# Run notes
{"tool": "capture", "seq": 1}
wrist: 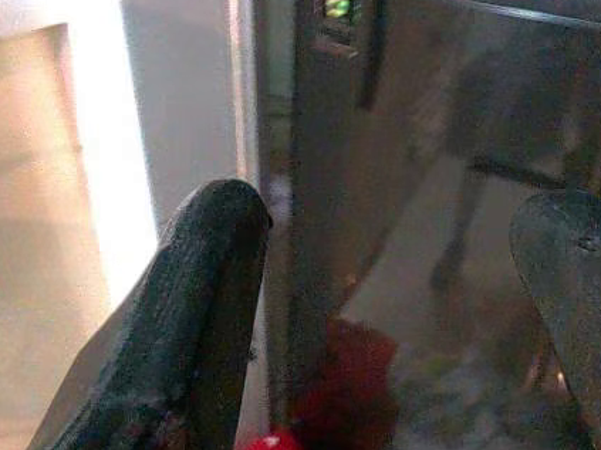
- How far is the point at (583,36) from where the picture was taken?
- 16.2 inches
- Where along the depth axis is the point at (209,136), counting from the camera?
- 21.4 inches
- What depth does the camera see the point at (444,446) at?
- 28.3 inches
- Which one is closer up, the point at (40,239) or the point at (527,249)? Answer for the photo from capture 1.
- the point at (527,249)
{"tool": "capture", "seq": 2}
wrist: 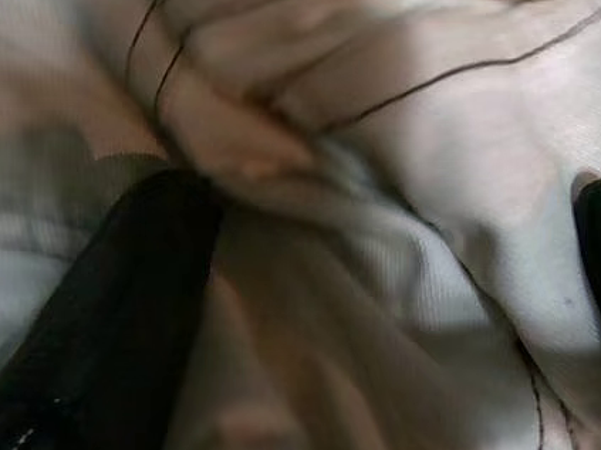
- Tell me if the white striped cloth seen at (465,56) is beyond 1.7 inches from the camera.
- yep
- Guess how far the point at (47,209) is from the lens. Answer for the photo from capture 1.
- 20.6 inches
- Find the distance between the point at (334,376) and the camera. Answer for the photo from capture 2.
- 3.4 inches
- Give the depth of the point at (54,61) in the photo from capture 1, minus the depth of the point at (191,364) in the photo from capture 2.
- 15.0 inches
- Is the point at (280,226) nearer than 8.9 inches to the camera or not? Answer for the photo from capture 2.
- yep
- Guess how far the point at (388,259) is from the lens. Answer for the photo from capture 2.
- 3.4 inches
